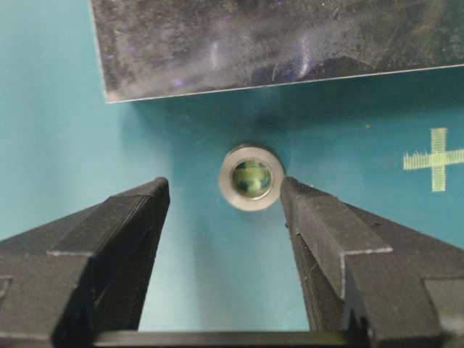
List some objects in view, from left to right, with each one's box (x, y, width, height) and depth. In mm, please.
1. gray metal block: [91, 0, 373, 102], 151 mm
2. silver metal ring: [219, 145, 65, 67], 173 mm

